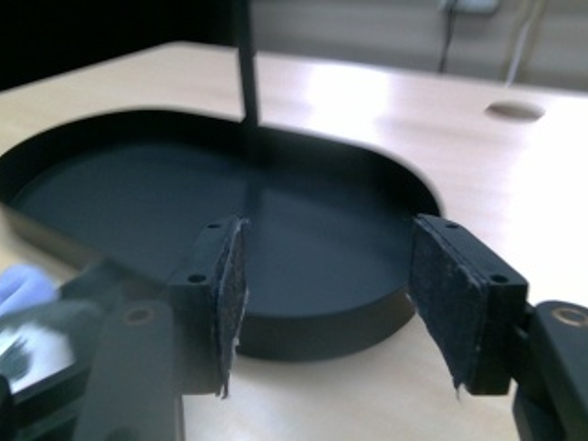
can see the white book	No
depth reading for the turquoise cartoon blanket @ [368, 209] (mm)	Not in this picture
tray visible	Yes
